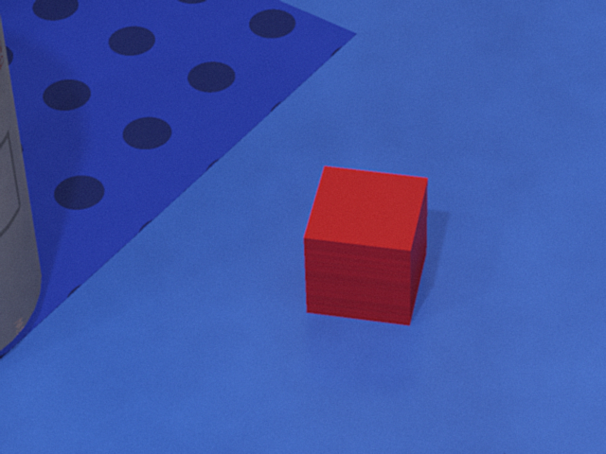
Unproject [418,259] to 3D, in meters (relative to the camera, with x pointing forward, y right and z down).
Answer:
(0.647, 0.034, 0.010)

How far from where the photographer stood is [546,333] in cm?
64.3

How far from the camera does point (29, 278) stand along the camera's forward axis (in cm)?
63.8

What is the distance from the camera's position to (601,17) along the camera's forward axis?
749 millimetres

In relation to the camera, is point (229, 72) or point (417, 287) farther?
point (229, 72)

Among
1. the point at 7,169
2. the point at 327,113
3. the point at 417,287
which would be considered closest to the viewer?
the point at 7,169

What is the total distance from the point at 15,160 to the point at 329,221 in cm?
9.3

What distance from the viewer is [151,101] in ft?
2.373

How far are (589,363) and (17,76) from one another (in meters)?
0.224

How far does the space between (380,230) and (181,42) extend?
14.5 centimetres

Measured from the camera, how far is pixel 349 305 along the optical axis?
646 mm

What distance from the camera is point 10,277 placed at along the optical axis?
2.051ft

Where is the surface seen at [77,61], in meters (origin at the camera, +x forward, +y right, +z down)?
(0.740, -0.076, -0.056)

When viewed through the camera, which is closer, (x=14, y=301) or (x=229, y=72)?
(x=14, y=301)

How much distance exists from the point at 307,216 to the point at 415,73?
0.253ft

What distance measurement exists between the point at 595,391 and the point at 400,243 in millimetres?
70

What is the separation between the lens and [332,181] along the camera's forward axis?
0.647 metres

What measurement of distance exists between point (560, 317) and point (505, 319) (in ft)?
0.053

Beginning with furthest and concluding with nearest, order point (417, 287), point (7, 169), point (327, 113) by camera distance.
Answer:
point (327, 113) > point (417, 287) > point (7, 169)

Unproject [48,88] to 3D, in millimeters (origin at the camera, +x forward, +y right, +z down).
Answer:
(730, -85, -46)

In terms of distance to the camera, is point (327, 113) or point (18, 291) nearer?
point (18, 291)

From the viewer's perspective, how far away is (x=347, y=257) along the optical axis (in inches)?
24.88

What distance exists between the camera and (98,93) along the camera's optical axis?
72.7 cm
